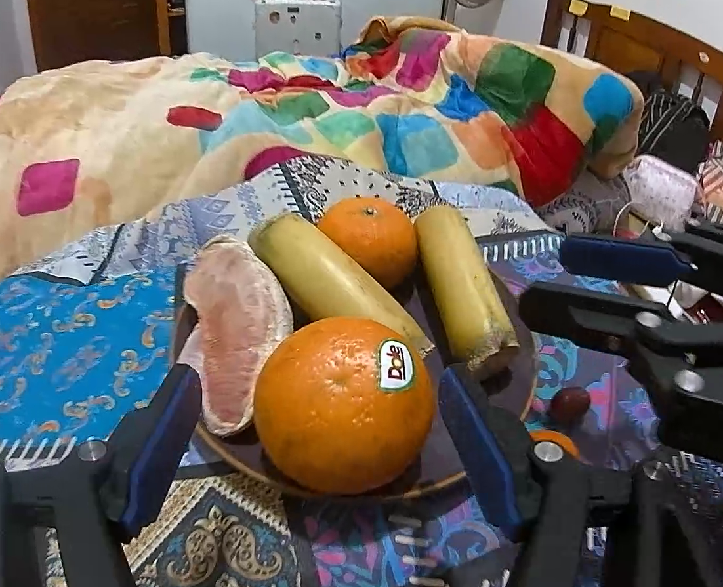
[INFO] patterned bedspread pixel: <44, 367>
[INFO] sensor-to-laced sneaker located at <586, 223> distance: Not in frame
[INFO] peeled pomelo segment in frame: Yes
